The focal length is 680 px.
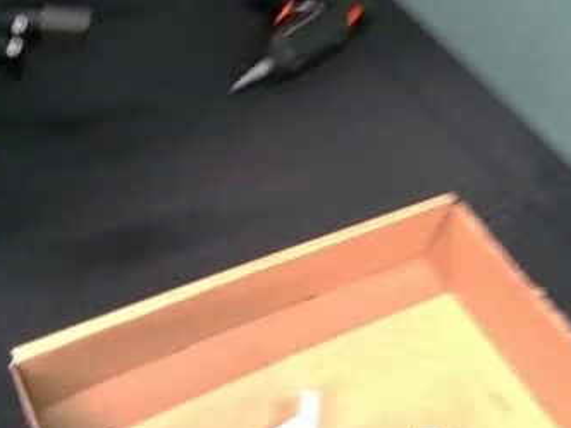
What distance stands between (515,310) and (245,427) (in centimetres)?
12.6

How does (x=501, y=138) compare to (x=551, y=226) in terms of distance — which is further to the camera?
(x=501, y=138)

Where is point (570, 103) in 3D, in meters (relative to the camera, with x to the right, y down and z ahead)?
(0.289, -0.112, 0.718)

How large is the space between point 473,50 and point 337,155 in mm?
493

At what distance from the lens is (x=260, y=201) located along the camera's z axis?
0.340 m

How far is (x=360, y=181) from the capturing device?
1.198ft

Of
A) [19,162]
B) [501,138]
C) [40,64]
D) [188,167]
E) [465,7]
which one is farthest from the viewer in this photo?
[465,7]

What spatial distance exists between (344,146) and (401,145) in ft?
0.113

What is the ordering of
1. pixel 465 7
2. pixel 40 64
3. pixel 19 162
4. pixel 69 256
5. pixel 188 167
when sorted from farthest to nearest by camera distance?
pixel 465 7 > pixel 40 64 > pixel 188 167 > pixel 19 162 > pixel 69 256

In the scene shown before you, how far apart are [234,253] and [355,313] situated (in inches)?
2.42

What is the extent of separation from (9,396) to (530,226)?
27.0 centimetres

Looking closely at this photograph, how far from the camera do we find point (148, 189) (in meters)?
0.329

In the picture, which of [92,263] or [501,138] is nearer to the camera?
[92,263]

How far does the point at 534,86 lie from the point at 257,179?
50.0 centimetres

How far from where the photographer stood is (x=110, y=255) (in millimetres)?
301

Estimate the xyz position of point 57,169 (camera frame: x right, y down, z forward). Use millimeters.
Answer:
(-112, -22, 324)

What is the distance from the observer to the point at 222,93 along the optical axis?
0.386 metres

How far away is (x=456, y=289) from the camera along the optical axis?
0.324 m

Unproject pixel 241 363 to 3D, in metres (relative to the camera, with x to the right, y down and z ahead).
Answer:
(-0.018, 0.062, 0.280)

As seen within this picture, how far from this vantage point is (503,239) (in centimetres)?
35.9

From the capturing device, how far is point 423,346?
0.306 meters

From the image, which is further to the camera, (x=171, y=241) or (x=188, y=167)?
(x=188, y=167)

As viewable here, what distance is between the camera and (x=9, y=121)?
336mm
